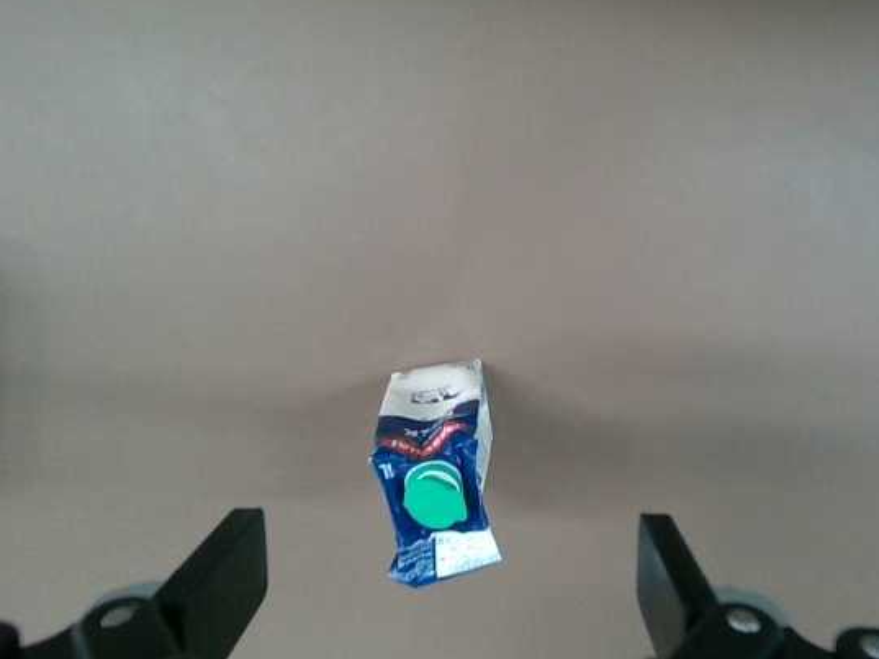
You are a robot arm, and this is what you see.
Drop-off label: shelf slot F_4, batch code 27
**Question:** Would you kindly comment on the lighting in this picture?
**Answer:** The lighting is soft and somewhat dim, with blurry shadows falling on the surface.

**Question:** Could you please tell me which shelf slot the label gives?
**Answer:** Shelf slot F_4

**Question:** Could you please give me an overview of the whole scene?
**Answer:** A blue and white carton with a green cap sits on a plain beige-grey surface. The two dark fingers of a gripper reach in from the lower left and lower right corners. Nothing else is on the surface in view.

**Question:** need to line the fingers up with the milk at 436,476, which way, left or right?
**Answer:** left

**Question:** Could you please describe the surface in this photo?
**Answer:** It is a plain, smooth surface in a beige-grey tone.

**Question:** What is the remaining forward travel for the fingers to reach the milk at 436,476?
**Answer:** 168 millimetres

